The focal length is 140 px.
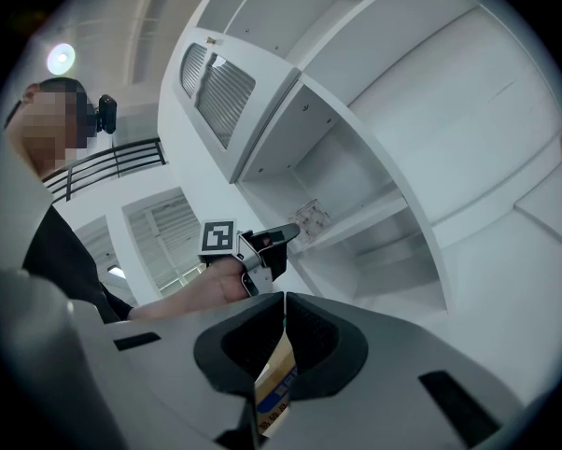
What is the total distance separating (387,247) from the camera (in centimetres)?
40.1

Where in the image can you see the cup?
(312, 217)

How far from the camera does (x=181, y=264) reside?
329.4 cm

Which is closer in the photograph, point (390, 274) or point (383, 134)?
point (383, 134)

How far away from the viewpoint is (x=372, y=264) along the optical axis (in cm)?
45.0

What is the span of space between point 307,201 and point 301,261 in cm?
22.8

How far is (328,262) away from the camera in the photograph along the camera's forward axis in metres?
0.398

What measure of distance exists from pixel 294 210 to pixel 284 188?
8.4cm

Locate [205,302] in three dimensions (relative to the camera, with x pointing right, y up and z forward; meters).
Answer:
(-0.114, -0.117, 0.184)

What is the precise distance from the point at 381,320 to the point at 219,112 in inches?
19.00

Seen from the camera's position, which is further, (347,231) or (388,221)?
(388,221)

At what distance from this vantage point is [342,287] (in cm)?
38.6

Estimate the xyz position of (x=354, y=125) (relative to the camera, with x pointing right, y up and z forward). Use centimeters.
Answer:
(10.0, 13.9, 15.8)

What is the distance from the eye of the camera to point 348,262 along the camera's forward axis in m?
0.459

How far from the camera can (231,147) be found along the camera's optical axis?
303 millimetres

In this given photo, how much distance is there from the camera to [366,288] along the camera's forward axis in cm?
38.7

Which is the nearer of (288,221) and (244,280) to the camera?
(244,280)

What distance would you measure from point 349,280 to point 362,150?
409 millimetres
